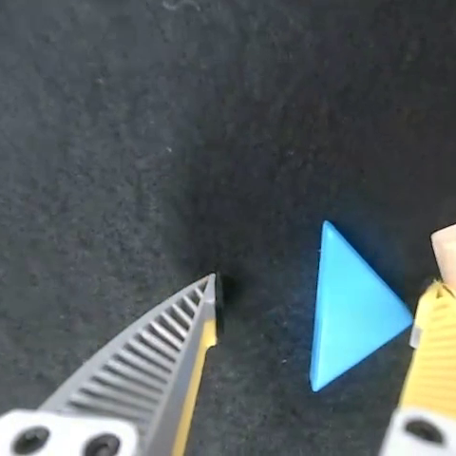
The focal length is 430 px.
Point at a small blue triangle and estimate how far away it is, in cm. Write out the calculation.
Location: (361, 313)
Edge pixels: (316, 306), (409, 313)
Span in pixels = sqrt((409 - 316)**2 + (313 - 306)**2) = 93 px
Physical span ~ 2.4 cm
Depth = focal length * physical span / span in pixels = 430 * 2.4 / 93 = 11.1 cm
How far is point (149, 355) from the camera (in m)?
0.094
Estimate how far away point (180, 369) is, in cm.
9.2
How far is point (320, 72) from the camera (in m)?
0.099
